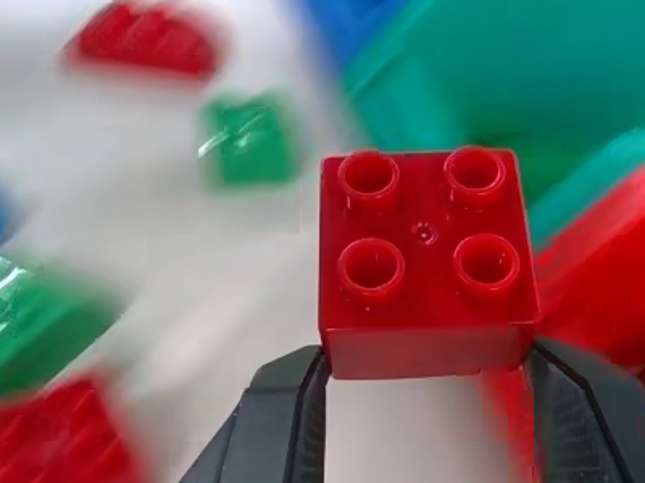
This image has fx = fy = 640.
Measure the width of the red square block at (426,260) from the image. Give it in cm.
3.2 centimetres

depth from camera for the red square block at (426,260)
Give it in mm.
96 millimetres

